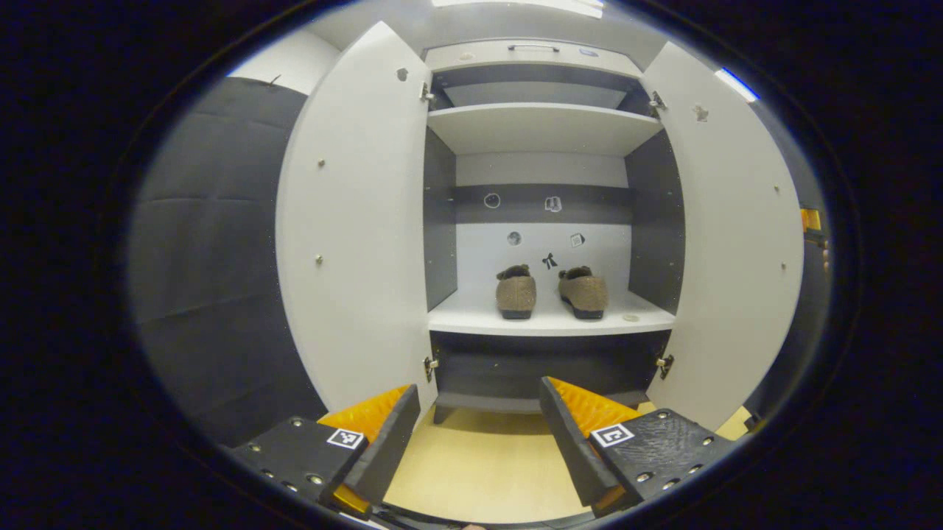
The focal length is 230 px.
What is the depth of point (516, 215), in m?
0.624
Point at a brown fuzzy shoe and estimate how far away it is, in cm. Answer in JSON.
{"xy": [516, 285], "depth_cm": 41.6}
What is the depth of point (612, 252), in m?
0.593
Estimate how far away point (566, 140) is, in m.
0.487
